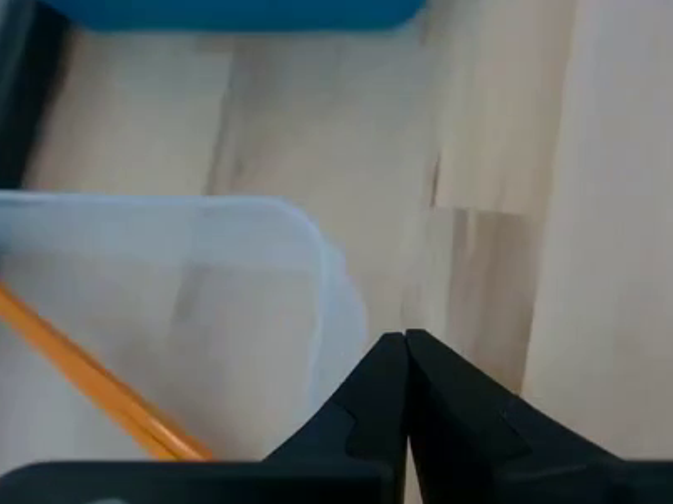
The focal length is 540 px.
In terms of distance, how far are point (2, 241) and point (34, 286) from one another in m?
0.022

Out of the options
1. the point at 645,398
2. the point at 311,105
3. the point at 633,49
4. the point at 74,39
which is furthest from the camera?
the point at 74,39

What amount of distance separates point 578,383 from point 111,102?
0.717 ft

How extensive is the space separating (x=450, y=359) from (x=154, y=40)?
0.214 m

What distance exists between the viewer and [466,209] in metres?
0.185

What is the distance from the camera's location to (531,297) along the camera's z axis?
0.566ft

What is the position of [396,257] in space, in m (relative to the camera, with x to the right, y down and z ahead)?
(0.021, 0.002, 0.189)

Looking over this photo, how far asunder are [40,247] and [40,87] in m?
0.079

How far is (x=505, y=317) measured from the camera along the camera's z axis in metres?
0.174

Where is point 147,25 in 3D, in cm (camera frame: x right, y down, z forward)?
(-8.2, -9.9, 23.9)

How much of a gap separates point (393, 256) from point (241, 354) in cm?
6.5

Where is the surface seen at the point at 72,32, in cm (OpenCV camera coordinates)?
(-12.4, -10.3, 25.8)

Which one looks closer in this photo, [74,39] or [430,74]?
[430,74]

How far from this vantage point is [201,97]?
228 millimetres

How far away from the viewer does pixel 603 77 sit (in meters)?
0.181

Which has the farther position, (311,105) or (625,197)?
(311,105)

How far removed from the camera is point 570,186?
0.177 m

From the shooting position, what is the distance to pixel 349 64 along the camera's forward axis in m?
0.211

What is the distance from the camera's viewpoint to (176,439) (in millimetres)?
172

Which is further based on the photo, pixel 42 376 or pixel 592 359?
pixel 42 376

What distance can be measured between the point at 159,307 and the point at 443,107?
0.131 m

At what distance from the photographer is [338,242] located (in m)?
0.196

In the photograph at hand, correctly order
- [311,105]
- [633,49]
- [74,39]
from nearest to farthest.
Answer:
[633,49] < [311,105] < [74,39]
